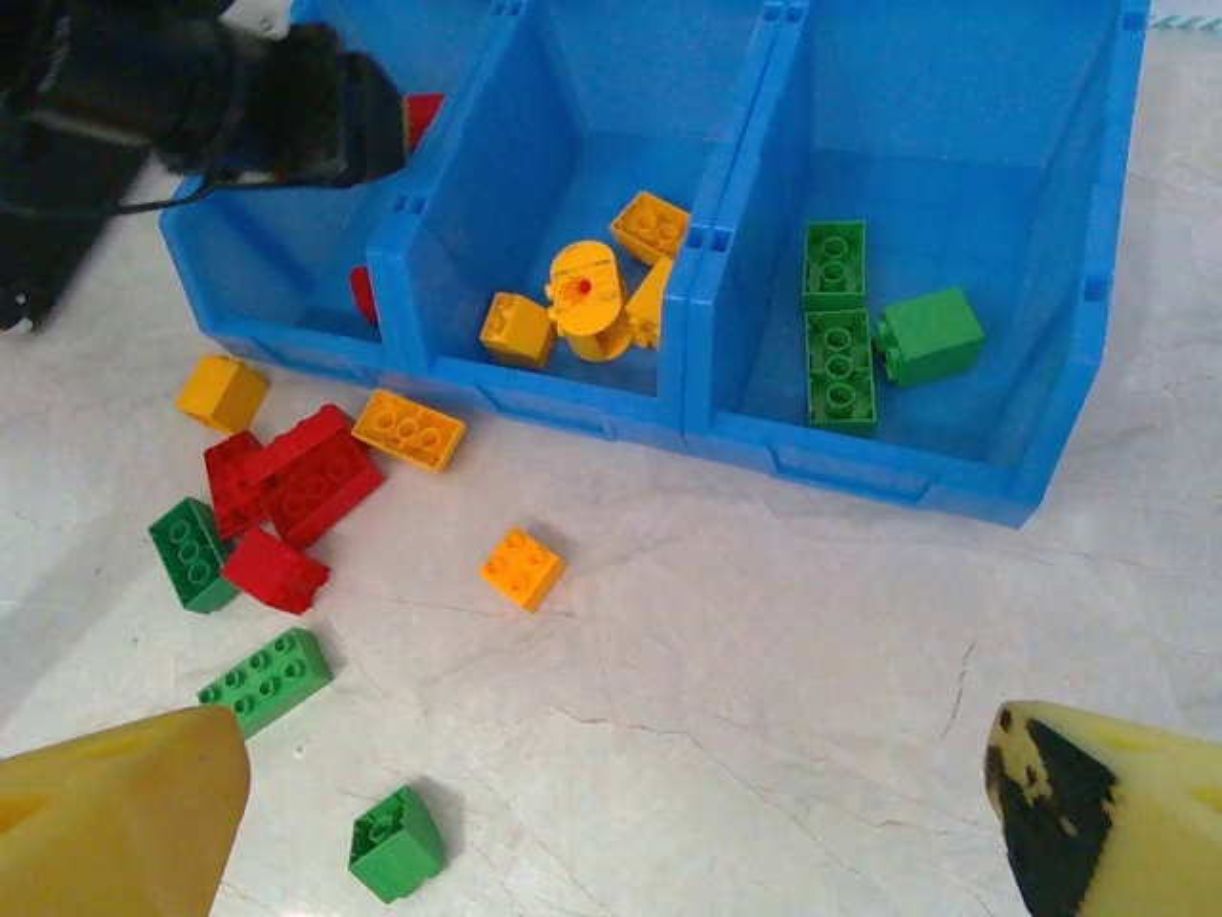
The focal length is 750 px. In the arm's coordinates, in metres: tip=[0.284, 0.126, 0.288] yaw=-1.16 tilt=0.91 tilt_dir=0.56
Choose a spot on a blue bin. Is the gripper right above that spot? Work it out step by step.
Blue bin: pixel (961, 125)
Going straight down, the gripper lands at: (730, 790)
Error right in the image ≈ 0.154 m
Error up in the image ≈ 0.333 m
Image right, in the arm's axes = (cos(yaw), sin(yaw)) = (cos(-1.16), sin(-1.16)) = (0.399, -0.917)
Image up, in the arm's axes = (-sin(yaw), cos(yaw)) = (0.917, 0.399)
Move = error right × image right + error up × image up = 0.154 × (0.399, -0.917) + 0.333 × (0.917, 0.399) = (0.367, -0.008) m
Goal = tip + move = (0.284, 0.126) + (0.367, -0.008) = (0.651, 0.118) m
Length of the move = √(0.367² + (-0.008)²) = 0.367 m
Lined up (within 0.02 m)? 0.367 ≥ 0.02, so no
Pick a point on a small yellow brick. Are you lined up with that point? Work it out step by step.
Small yellow brick: pixel (222, 396)
Going straight down, the gripper lands at: (730, 790)
Error right in the image ≈ -0.292 m
Error up in the image ≈ 0.224 m
Image right, in the arm's axes = (cos(yaw), sin(yaw)) = (cos(-1.16), sin(-1.16)) = (0.399, -0.917)
Image up, in the arm's axes = (-sin(yaw), cos(yaw)) = (0.917, 0.399)
Move = error right × image right + error up × image up = -0.292 × (0.399, -0.917) + 0.224 × (0.917, 0.399) = (0.089, 0.357) m
Goal = tip + move = (0.284, 0.126) + (0.089, 0.357) = (0.373, 0.483) m
Length of the move = √(0.089² + 0.357²) = 0.368 m
Lined up (within 0.02 m)? 0.368 ≥ 0.02, so no
